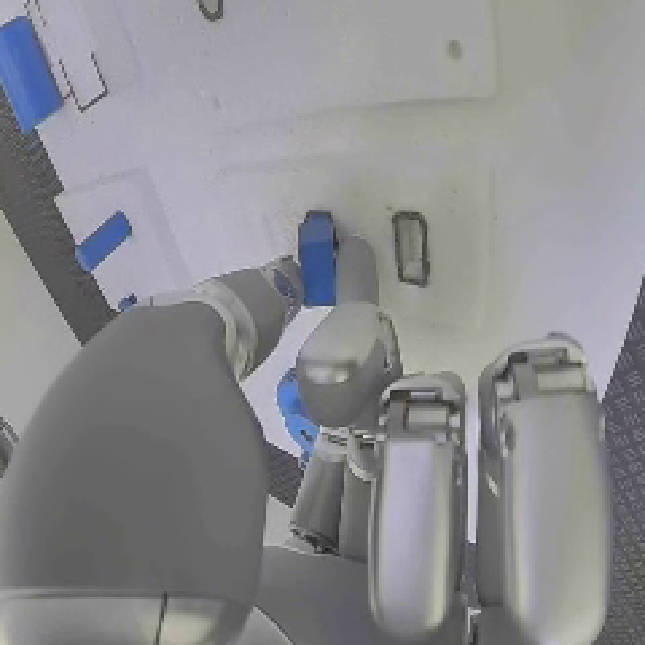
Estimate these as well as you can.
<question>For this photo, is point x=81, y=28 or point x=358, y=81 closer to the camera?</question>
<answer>point x=358, y=81</answer>
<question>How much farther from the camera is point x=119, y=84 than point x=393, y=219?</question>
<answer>2.0 cm</answer>
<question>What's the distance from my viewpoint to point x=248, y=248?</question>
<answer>17.2 cm</answer>
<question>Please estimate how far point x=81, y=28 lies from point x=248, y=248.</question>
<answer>12.2 cm</answer>
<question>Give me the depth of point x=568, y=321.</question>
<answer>11.0 cm</answer>
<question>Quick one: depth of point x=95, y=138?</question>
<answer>19.4 cm</answer>
